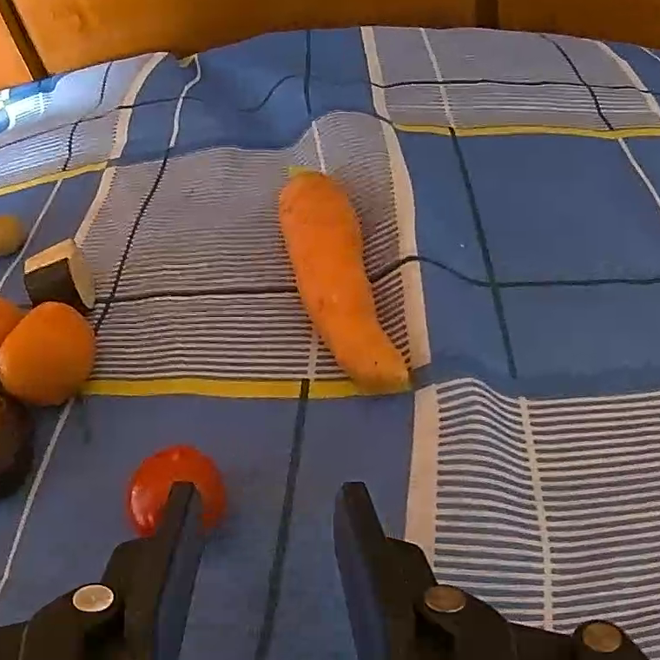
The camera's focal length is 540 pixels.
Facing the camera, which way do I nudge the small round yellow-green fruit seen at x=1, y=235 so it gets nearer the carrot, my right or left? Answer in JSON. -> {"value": "left"}
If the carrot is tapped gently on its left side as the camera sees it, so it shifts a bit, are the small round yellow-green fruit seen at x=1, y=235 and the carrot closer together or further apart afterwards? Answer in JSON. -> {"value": "further apart"}
